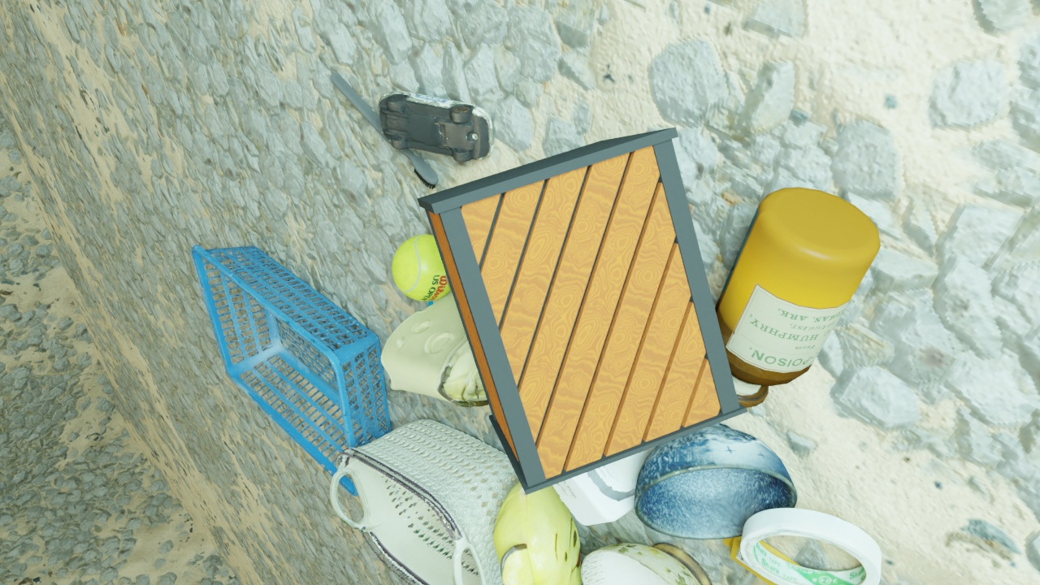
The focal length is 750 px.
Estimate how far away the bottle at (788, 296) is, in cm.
46.0
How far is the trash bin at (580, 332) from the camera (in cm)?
48.2
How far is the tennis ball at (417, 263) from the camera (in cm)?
72.9
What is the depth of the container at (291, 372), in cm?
105.6
